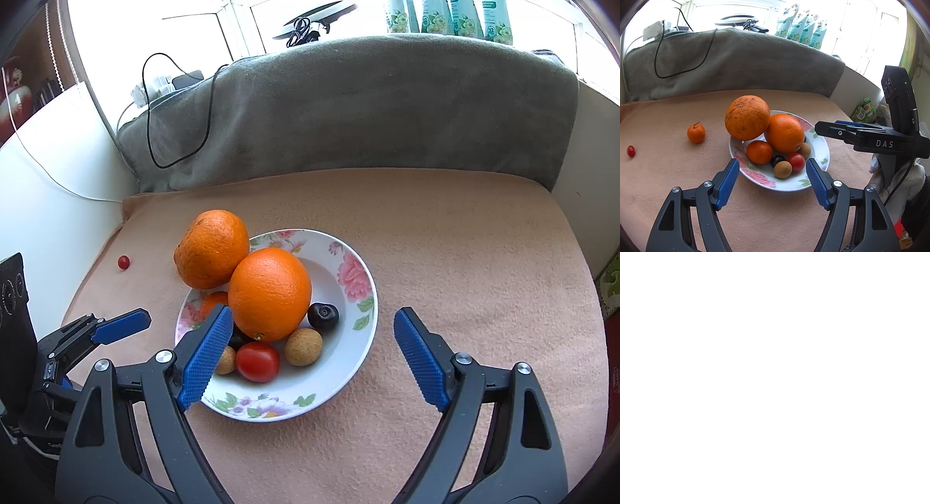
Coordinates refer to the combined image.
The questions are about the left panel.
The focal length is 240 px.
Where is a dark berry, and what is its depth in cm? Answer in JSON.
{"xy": [322, 316], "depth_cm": 17.2}
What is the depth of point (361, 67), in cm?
20.0
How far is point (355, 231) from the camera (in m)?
0.252
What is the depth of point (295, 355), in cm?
15.4
